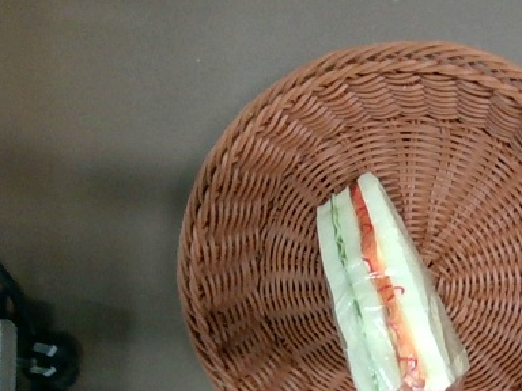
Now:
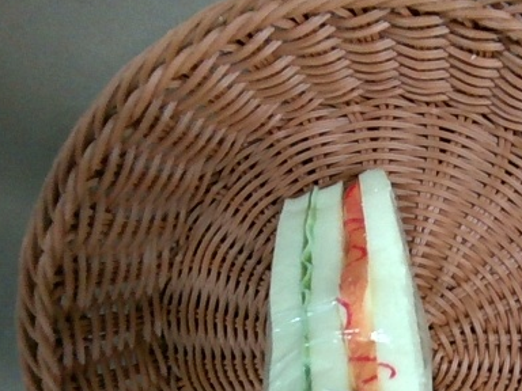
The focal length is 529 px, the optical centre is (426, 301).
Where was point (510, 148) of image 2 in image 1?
[450, 132]
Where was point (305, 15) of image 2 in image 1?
[298, 97]
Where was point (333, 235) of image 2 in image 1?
[351, 221]
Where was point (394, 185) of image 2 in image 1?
[381, 178]
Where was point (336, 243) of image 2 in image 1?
[354, 225]
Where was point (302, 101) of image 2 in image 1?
[310, 142]
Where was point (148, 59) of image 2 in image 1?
[218, 149]
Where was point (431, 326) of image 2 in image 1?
[431, 262]
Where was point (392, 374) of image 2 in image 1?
[402, 291]
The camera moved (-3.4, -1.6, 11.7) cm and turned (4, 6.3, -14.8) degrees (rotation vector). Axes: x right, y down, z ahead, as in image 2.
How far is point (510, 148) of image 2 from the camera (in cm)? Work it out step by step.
Same point in image 1: (450, 132)
Lens distortion: small
Without the rotation = (450, 132) rotated by (-4, -6.3, 14.8) degrees = (429, 176)
Parallax in x = 429 - 510 = -81 px
Pixels from centre = 429 - 426 = 3 px
Depth = (focal length · move right - pixels from centre · move ahead) / parallax = (529 · (-3.4) - 3 · 11.7) / (-81) = (-1798.6 - 35.1) / (-81) = -1833.7 / (-81) = 22.6 cm
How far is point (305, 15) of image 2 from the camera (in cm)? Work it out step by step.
Same point in image 1: (298, 97)
Lens distortion: small
Without the rotation = (298, 97) rotated by (-4, -6.3, 14.8) degrees = (292, 100)
Parallax in y = 100 - 15 = 85 px
Pixels from centre = 100 - 301 = -201 px
Depth = (focal length · move down - pixels from centre · move ahead) / parallax = (529 · (-1.6) - (-201) · 11.7) / 85 = (-846.4 - (-2351.7)) / 85 = 1505.3 / 85 = 17.7 cm
